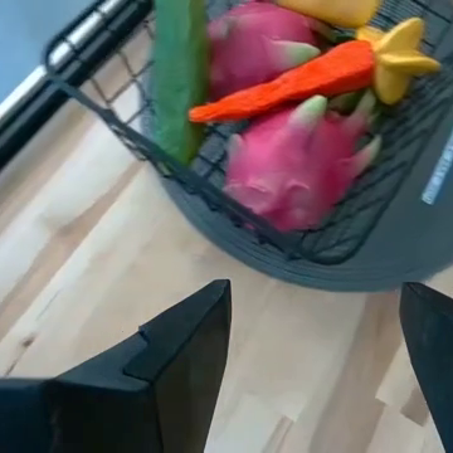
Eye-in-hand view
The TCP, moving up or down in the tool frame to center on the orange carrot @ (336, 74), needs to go 61 mm up.
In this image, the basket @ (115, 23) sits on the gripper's left.
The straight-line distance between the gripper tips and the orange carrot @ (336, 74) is 241 mm.
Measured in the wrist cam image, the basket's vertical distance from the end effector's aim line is 110 mm up.
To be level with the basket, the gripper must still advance 337 mm.
